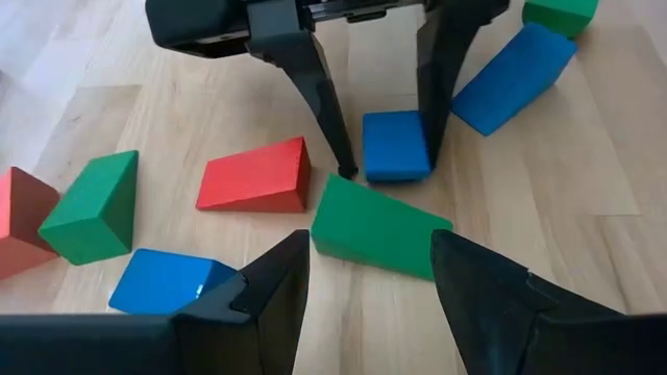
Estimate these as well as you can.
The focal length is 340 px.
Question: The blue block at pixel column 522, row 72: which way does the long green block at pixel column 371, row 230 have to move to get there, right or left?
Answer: Right.

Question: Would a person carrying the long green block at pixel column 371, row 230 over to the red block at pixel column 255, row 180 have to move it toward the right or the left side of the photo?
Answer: Left.

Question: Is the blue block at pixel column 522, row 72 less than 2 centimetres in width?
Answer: No.

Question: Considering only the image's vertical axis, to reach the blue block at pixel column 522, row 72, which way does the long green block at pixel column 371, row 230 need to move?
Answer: Up.

